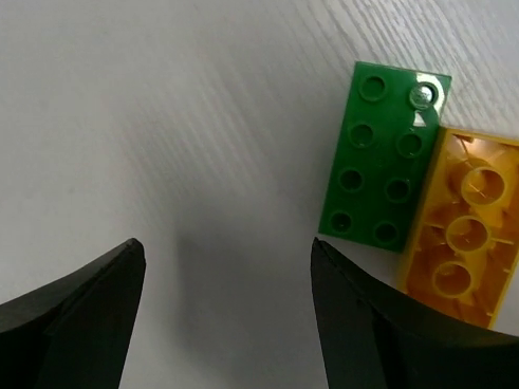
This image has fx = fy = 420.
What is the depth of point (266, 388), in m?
0.191
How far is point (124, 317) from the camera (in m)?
0.128
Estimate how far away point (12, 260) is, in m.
0.214
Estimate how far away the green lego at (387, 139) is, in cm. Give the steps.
Real size ≈ 6.1 cm
Opposite edges: (364, 243), (404, 69)
Size in pixels = √((404 − 364)² + (243 − 69)²) = 179 px
Depth = focal length × real size / size in pixels = 420 × 6.1 / 179 = 14.3 cm
